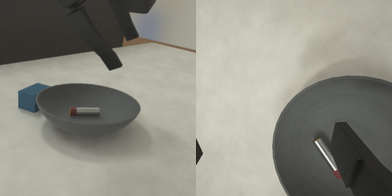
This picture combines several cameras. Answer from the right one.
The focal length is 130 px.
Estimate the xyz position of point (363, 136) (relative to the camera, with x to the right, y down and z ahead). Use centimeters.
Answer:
(8.2, 4.6, 16.8)

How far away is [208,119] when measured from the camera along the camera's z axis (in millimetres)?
240

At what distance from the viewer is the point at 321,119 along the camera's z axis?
0.18 m

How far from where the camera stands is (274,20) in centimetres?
20.8

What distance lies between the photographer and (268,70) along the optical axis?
209 mm

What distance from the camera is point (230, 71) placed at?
9.00 inches

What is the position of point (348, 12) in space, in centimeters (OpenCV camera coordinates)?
(7.0, -11.3, 18.1)

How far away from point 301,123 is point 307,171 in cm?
6.4

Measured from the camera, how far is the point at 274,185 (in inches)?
7.87

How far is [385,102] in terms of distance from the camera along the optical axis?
0.15 metres

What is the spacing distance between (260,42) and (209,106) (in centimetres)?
15.9

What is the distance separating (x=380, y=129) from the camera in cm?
16.3

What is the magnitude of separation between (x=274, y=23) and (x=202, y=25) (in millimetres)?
170

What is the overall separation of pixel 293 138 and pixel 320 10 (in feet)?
0.60

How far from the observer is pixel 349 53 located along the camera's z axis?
179 mm

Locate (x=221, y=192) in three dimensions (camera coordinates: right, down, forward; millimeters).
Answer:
(-136, 174, 226)
